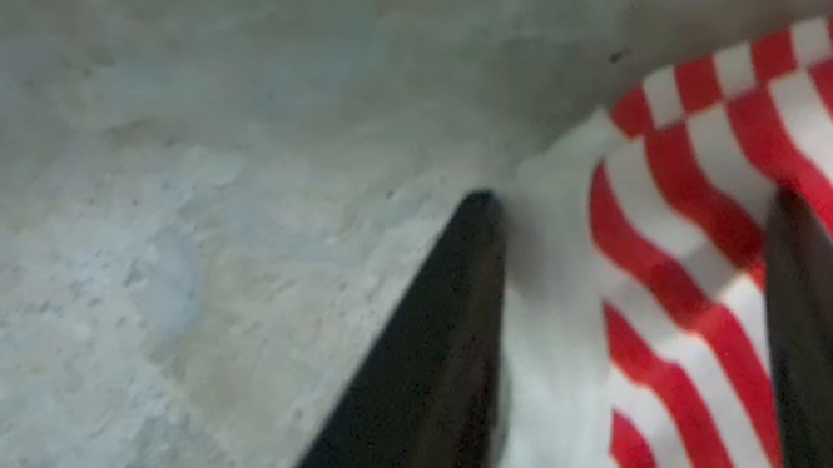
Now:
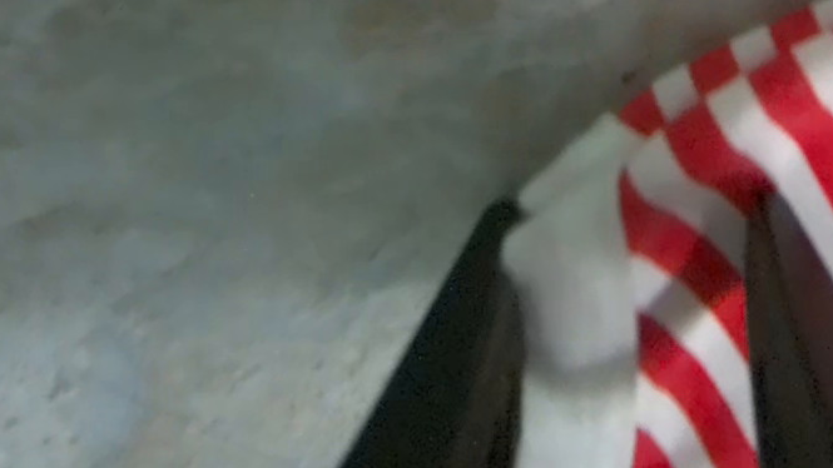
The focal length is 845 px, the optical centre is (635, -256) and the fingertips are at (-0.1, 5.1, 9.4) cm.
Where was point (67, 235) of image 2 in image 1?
[144, 145]
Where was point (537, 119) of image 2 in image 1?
[534, 89]
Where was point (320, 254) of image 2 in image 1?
[346, 187]
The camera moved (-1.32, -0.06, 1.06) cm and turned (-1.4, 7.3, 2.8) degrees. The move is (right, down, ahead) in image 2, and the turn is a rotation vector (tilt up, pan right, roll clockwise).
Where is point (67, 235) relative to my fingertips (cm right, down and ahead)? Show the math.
Same point in image 1: (144, 145)
Lens distortion: small
Corrected for the turn = (144, 145) rotated by (1.4, -7.3, -2.8) degrees = (17, 181)
Parallax in y = 181 − 235 = -54 px
Pixels from centre = 181 − (-256) = 437 px
Depth = (focal length × move down − pixels from centre × move ahead) ÷ parallax = (845 × (-0.06) − 437 × 1.06) ÷ (-54) = (-50.7 − 463.22) ÷ (-54) = -513.92 ÷ (-54) = 9.5 cm
Right of the camera ≈ -6.4 cm
Down from the camera ≈ 5.2 cm
Offset = (right, down, depth) − fingertips = (-6.4, 5.2, 9.5) − (-0.1, 5.1, 9.4) = (-6.3, 0.1, 0.1) cm
Between the fingers? no
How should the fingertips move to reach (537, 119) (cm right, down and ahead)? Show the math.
Same point in image 1: (534, 89)
Lens distortion: small
Corrected for the turn = (534, 89) rotated by (1.4, -7.3, -2.8) degrees = (441, 80)
Parallax in x = 441 − 537 = -96 px
Pixels from centre = 441 − 635 = -194 px
Depth = (focal length × move right − pixels from centre × move ahead) ÷ parallax = (845 × (-1.32) − (-194) × 1.06) ÷ (-96) = (-1115.4 − (-205.64)) ÷ (-96) = -909.76 ÷ (-96) = 9.5 cm
Right of the camera ≈ -1.1 cm
Down from the camera ≈ 4.0 cm
Offset = (right, down, depth) − fingertips = (-1.1, 4.0, 9.5) − (-0.1, 5.1, 9.4) = (-1.0, -1.1, 0.1) cm
Between the fingers? maybe
